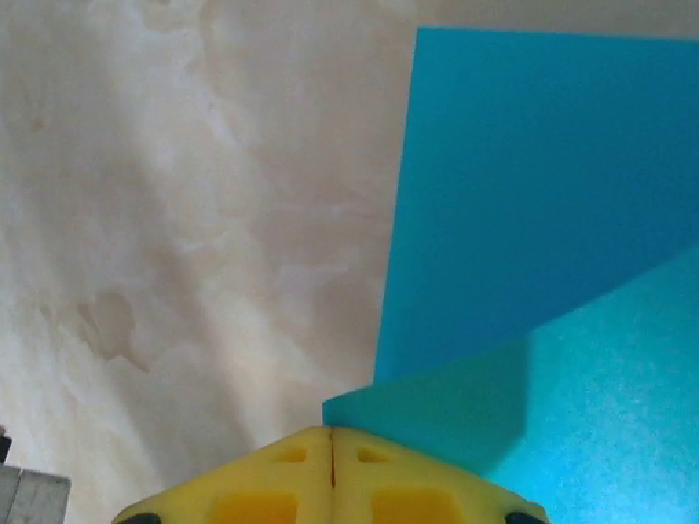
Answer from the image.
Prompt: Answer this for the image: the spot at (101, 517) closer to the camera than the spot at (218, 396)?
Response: No.

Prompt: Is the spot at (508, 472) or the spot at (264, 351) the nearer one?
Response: The spot at (508, 472).

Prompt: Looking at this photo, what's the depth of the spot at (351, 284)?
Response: 11.2 centimeters.

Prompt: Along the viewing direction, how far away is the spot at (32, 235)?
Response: 20.9 centimeters.

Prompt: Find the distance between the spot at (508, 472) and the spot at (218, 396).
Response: 9.7 centimeters.

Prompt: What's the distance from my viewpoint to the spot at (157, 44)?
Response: 13.6 centimeters.

